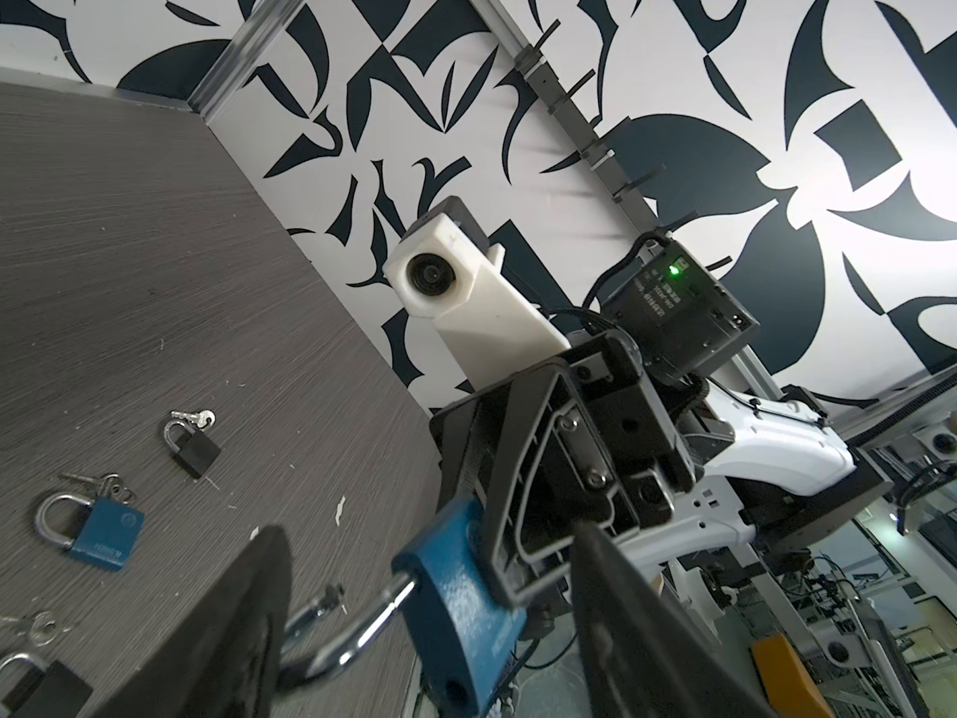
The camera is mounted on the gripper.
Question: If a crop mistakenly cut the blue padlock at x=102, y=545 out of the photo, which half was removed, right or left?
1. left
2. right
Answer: 1.

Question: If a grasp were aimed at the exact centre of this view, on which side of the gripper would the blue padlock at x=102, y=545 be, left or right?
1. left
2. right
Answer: 1.

